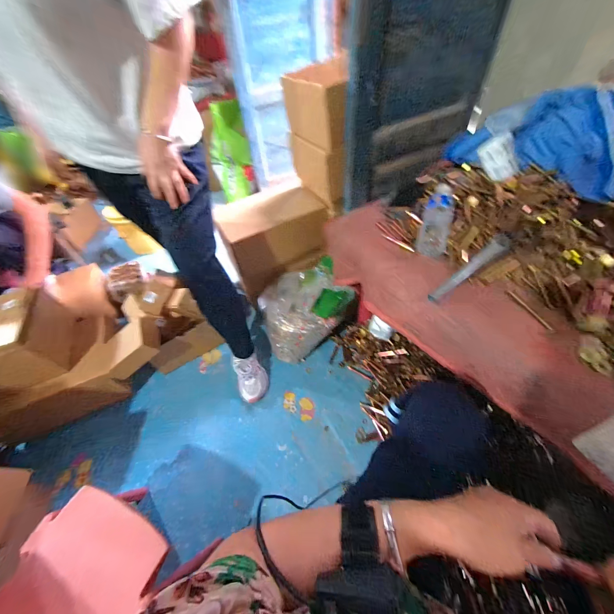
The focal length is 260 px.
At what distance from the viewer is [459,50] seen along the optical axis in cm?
67.5

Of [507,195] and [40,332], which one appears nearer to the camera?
[507,195]

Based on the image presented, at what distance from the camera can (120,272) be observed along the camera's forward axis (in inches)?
48.26

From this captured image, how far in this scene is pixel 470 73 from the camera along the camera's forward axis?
2.289 feet

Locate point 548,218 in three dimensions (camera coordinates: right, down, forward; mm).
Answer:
(546, -200, 585)

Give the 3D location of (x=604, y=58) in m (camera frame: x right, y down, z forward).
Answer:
(0.633, -0.530, 0.552)

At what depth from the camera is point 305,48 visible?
49.89 inches

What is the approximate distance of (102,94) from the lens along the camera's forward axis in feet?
1.646

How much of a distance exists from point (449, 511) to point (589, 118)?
0.776 m

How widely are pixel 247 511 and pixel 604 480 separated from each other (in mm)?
766

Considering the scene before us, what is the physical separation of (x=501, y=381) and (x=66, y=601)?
0.906 metres

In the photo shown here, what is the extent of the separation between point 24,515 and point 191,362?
1.925 feet

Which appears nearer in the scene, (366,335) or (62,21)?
(62,21)

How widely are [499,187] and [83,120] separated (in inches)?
36.31

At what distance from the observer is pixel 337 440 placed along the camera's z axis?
820mm

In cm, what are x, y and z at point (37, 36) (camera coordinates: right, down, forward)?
(-42.8, -42.9, 41.1)

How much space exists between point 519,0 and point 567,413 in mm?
911

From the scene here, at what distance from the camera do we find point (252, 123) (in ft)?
4.635

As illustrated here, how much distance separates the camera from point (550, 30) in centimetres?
58.8

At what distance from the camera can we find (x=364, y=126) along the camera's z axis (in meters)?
0.748

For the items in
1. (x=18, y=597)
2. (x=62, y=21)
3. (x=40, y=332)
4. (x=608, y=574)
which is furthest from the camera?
(x=40, y=332)

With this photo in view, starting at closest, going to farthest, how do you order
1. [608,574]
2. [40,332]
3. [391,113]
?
[608,574], [391,113], [40,332]

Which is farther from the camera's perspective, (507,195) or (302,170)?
(302,170)
